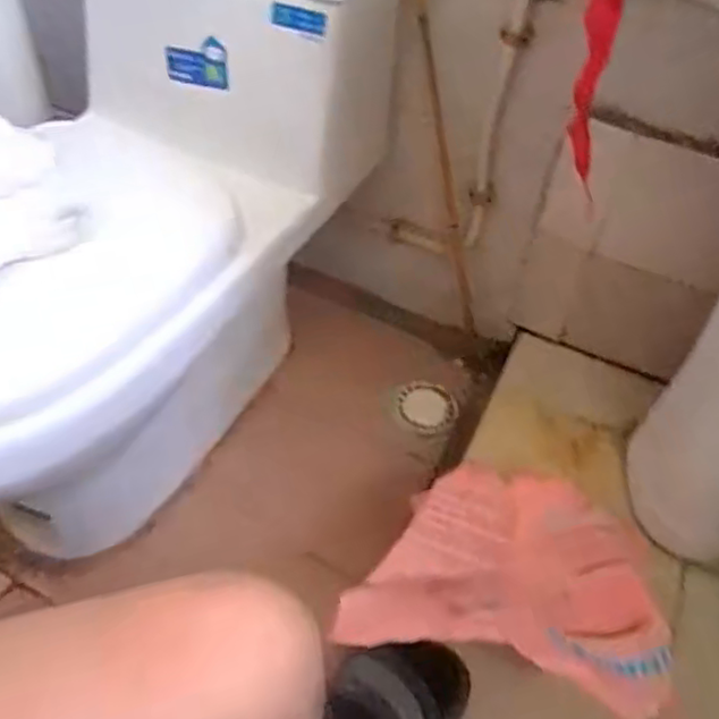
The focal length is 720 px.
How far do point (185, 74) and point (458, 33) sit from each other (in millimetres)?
337

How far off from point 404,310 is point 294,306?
0.186 metres

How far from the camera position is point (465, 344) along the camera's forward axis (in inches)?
47.15

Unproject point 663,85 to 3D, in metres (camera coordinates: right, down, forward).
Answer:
(0.349, -0.314, 0.782)

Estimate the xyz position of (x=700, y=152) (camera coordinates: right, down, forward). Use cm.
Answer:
(40.9, -24.9, 82.9)

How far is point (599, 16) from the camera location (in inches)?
16.06

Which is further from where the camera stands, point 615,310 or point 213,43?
point 615,310

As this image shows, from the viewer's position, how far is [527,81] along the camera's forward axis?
850 millimetres

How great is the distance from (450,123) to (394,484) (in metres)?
0.511

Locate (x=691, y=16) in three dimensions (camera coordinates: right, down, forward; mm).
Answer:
(346, -357, 701)

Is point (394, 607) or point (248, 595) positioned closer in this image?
point (248, 595)

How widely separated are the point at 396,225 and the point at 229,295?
1.390 ft

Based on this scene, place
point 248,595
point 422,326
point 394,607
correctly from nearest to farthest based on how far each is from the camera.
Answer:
point 248,595, point 394,607, point 422,326

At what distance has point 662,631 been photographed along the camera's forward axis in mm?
631

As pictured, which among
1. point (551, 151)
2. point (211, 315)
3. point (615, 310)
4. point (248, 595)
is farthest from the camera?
point (615, 310)

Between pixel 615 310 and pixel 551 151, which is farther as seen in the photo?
pixel 615 310

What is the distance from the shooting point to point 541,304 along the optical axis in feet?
3.587

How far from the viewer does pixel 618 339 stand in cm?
106.4

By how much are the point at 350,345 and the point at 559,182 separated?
1.410 feet

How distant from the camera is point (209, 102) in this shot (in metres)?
0.829

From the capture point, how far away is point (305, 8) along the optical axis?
0.720 m

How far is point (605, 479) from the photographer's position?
0.933 meters

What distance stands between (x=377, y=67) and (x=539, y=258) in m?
0.424
